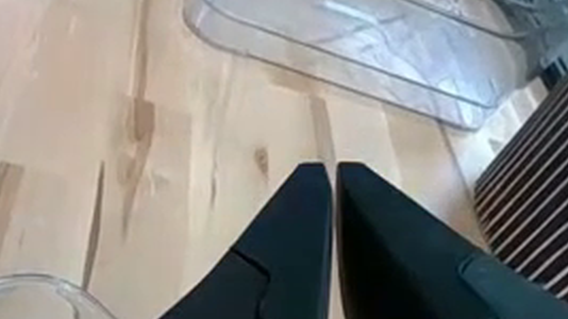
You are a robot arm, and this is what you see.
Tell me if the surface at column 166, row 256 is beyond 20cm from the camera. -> Yes.
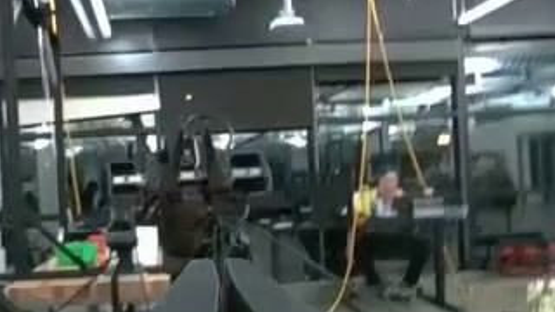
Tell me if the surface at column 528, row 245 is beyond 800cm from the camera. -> No.
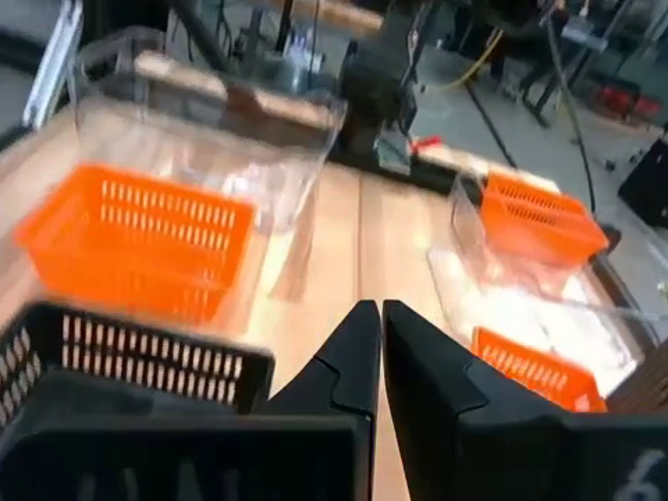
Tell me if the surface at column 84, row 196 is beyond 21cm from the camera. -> Yes.
